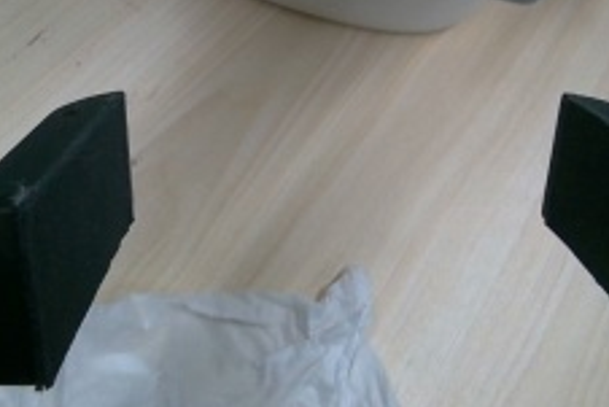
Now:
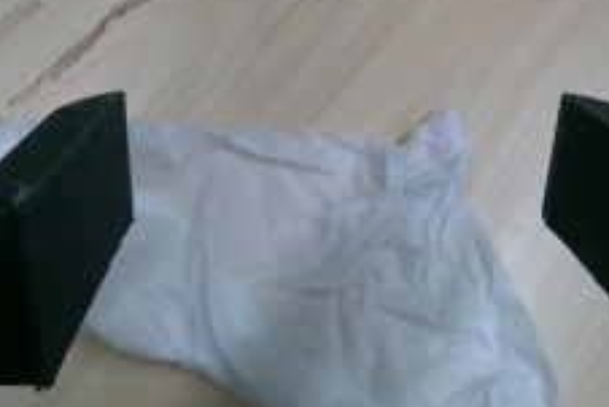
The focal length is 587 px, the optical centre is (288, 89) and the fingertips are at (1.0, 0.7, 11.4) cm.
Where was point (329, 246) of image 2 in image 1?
[265, 388]
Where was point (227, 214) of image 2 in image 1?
[187, 367]
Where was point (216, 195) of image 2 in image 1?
[178, 352]
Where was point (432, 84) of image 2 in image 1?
[345, 243]
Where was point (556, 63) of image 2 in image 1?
[445, 215]
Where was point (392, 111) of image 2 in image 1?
[313, 269]
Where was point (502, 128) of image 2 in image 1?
[399, 277]
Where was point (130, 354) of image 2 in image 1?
out of view
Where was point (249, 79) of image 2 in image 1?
[202, 249]
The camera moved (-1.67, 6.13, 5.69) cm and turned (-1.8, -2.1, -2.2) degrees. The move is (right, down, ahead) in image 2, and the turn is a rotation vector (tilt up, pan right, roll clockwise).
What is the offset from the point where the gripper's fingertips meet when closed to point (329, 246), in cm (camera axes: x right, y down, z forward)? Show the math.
Match in image 1: (265, 388)
Lens distortion: small
With the camera's turn undone = (265, 388) rotated by (1.8, 2.1, 2.2) degrees = (276, 364)
Shift in y = 364 - 246 = 118 px
Pixels from centre = 364 - 89 = 275 px
Depth = (focal length * move down - pixels from centre * move ahead) / shift = (587 * 6.13 - 275 * 5.69) / 118 = (3598.31 - 1564.75) / 118 = 2033.56 / 118 = 17.2 cm
Right of the camera = (x - centre x) * depth / focal length = (329 - 288) * 17.2 / 587 = 1.2 cm
Down from the camera = (y - centre y) * depth / focal length = (246 - 89) * 17.2 / 587 = 4.6 cm
Offset = (right, down, depth) - fingertips = (1.2, 4.6, 17.2) - (1.0, 0.7, 11.4) = (0.2, 3.9, 5.8) cm
Between the fingers? no
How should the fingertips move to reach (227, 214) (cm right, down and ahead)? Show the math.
Match in image 1: (187, 367)
Lens distortion: small
With the camera's turn undone = (187, 367) rotated by (1.8, 2.1, 2.2) degrees = (200, 340)
Shift in y = 340 - 214 = 126 px
Pixels from centre = 340 - 89 = 251 px
Depth = (focal length * move down - pixels from centre * move ahead) / shift = (587 * 6.13 - 251 * 5.69) / 126 = (3598.31 - 1428.19) / 126 = 2170.12 / 126 = 17.2 cm
Right of the camera = (x - centre x) * depth / focal length = (227 - 288) * 17.2 / 587 = -1.8 cm
Down from the camera = (y - centre y) * depth / focal length = (214 - 89) * 17.2 / 587 = 3.7 cm
Offset = (right, down, depth) - fingertips = (-1.8, 3.7, 17.2) - (1.0, 0.7, 11.4) = (-2.8, 3.0, 5.8) cm
Between the fingers? no
